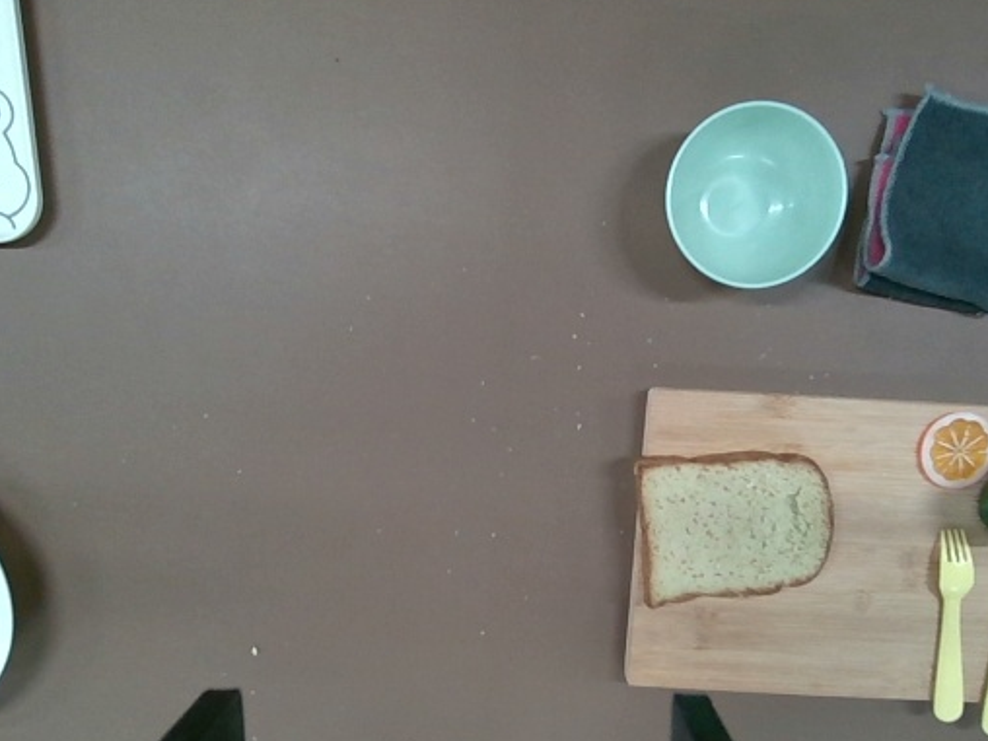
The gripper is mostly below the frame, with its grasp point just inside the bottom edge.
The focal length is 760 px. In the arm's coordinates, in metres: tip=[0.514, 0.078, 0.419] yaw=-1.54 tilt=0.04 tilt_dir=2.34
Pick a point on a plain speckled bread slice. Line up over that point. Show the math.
Plain speckled bread slice: at (736, 524)
Going straight down, the gripper lands at: (513, 439)
Gap right in the picture ≈ 0.165 m
Gap up in the picture ≈ -0.060 m
Picture right, in the arm's axes = (cos(yaw), sin(yaw)) = (cos(-1.54), sin(-1.54)) = (0.031, -1.000)
Picture up, in the arm's axes = (-sin(yaw), cos(yaw)) = (1.000, 0.031)
Move = gap right × picture right + gap up × picture up = 0.165 × (0.031, -1.000) + (-0.060) × (1.000, 0.031) = (-0.055, -0.167) m
New position = tip + move = (0.514, 0.078) + (-0.055, -0.167) = (0.459, -0.089) m
Distance to move = √((-0.055)² + (-0.167)²) = 0.176 m
Lined up already (within 0.02 m)? 0.176 ≥ 0.02, so no
